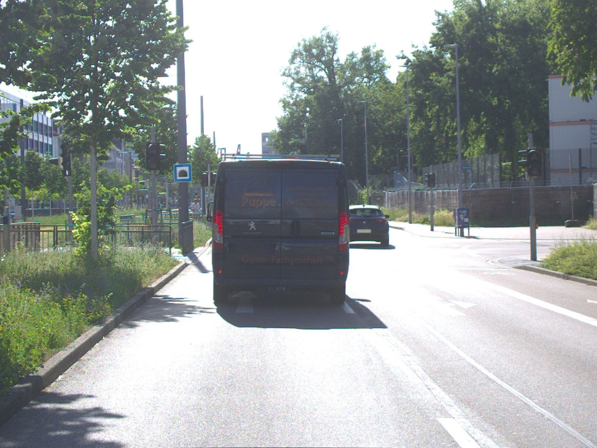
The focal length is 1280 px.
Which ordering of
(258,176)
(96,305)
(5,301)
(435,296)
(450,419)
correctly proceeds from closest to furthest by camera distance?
(450,419) → (5,301) → (96,305) → (258,176) → (435,296)

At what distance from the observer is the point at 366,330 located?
15.5 metres

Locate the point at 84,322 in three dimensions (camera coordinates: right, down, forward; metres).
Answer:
(-2.31, 1.06, 13.74)

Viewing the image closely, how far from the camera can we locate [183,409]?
9542 millimetres

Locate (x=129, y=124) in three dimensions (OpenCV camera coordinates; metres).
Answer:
(-3.34, -1.95, 25.21)

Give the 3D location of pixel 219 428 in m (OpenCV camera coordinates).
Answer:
(-0.53, 1.37, 8.61)

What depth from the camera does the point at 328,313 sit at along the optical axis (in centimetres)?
1790

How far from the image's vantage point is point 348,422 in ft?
29.4

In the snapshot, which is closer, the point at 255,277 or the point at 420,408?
the point at 420,408

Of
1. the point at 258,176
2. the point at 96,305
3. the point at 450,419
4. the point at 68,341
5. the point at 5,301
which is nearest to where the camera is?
the point at 450,419

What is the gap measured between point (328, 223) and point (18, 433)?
10128 millimetres

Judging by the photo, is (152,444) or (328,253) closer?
(152,444)

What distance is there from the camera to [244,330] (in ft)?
50.4

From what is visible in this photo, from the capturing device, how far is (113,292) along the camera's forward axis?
57.0 ft

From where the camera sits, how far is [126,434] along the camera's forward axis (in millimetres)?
8455

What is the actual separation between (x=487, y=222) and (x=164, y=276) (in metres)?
49.3

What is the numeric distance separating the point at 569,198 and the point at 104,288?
181 feet

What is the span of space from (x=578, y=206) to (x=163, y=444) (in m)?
63.2

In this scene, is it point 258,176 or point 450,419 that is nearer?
point 450,419

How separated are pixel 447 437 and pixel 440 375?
10.3 ft

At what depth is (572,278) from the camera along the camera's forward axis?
1054 inches

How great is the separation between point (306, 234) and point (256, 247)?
737 mm

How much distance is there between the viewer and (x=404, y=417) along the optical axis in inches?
362
